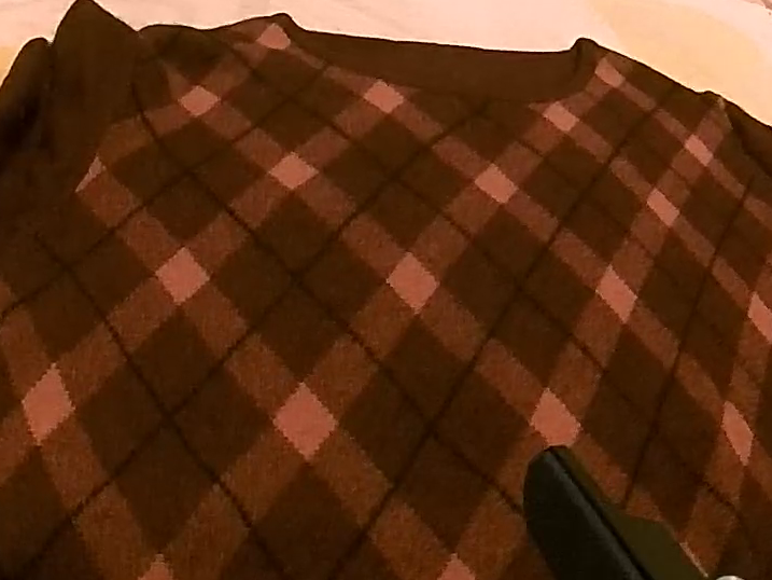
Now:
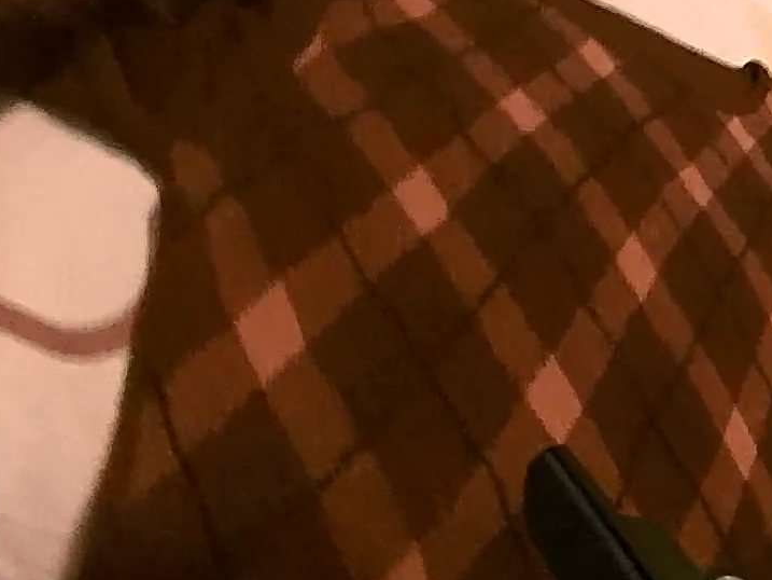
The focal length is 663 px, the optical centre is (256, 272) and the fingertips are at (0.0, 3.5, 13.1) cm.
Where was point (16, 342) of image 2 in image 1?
out of view
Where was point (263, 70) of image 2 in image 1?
[51, 202]
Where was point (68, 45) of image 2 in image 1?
out of view
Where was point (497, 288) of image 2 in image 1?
[249, 337]
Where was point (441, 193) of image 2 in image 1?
[201, 266]
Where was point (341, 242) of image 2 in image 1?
[107, 325]
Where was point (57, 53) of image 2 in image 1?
out of view
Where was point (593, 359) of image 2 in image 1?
[354, 378]
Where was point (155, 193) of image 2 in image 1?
out of view
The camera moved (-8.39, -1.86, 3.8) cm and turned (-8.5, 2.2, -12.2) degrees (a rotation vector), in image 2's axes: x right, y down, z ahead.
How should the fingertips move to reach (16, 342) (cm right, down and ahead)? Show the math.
In image 1: out of view, so can't triangulate
Depth by eye: about 16.1 cm
Right of the camera: about -6.1 cm
Down from the camera: about 1.8 cm
Offset = (right, down, depth) - fingertips = (-6.1, 1.8, 16.1) - (0.0, 3.5, 13.1) = (-6.1, -1.7, 3.0) cm
Between the fingers? no
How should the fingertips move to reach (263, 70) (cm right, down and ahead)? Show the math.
In image 1: (51, 202)
Lens distortion: small
Corrected for the turn = (51, 202) rotated by (8.5, -2.2, 12.2) degrees = (47, 52)
Parallax in x = 47 - 263 = -216 px
Pixels from centre = 47 - 256 = -209 px
Depth = (focal length * move right - pixels from centre * move ahead) / parallax = (663 * (-8.39) - (-209) * 3.8) / (-216) = (-5562.57 - (-794.2)) / (-216) = -4768.37 / (-216) = 22.1 cm
Right of the camera: about 0.2 cm
Down from the camera: about -6.9 cm
Offset = (right, down, depth) - fingertips = (0.2, -6.9, 22.1) - (0.0, 3.5, 13.1) = (0.2, -10.4, 9.0) cm
Between the fingers? no
